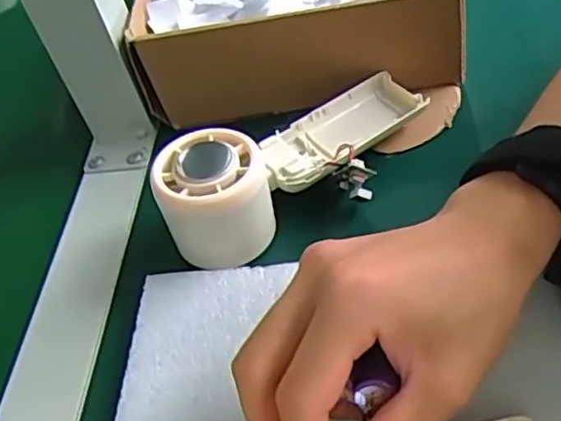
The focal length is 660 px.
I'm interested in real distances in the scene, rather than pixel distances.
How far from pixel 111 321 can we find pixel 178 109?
0.15m

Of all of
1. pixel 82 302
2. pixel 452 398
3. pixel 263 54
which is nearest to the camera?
pixel 452 398

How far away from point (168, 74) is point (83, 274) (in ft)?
0.42

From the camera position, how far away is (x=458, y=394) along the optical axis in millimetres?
225

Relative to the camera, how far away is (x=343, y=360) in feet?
0.71

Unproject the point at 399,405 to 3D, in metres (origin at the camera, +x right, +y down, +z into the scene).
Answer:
(0.041, 0.067, 0.227)

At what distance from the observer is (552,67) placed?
1.359 ft

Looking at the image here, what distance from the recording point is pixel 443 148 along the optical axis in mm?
393

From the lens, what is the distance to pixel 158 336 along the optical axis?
0.33 meters

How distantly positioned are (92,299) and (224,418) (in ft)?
0.35

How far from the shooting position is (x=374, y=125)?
40.8cm

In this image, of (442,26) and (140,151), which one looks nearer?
(442,26)

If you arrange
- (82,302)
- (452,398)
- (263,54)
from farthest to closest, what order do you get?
(263,54) > (82,302) > (452,398)

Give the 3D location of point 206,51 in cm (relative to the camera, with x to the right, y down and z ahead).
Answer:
(-4.3, -9.4, 39.7)

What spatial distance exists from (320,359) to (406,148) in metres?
0.21

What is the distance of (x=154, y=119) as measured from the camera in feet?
1.44

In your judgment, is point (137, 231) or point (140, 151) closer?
point (137, 231)

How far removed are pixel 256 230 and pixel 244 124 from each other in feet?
0.37

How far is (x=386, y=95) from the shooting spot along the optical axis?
40.4 centimetres

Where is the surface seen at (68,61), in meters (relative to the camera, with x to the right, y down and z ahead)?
(-0.126, -0.090, 0.416)

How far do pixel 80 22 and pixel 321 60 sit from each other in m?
0.14

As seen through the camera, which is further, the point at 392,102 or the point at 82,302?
the point at 392,102

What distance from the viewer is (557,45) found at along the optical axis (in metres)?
0.42
